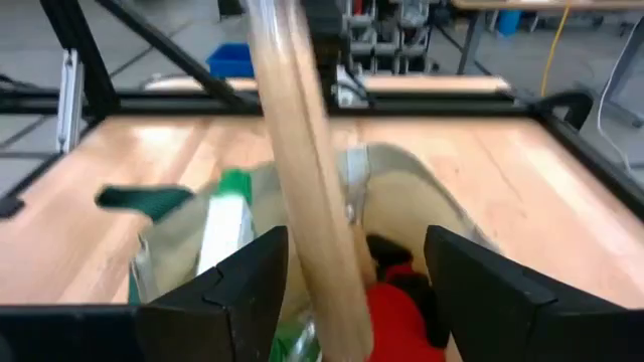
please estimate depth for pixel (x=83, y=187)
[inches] Estimated at 15.8 in.
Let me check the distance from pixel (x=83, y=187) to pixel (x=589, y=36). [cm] Around 477.1 cm, point to point.
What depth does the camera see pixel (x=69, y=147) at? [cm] 46.7 cm from the camera.
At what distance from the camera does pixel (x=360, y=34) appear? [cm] Estimated at 200.4 cm.
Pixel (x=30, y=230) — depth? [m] 0.345 m from the camera.
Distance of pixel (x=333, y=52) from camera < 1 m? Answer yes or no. yes
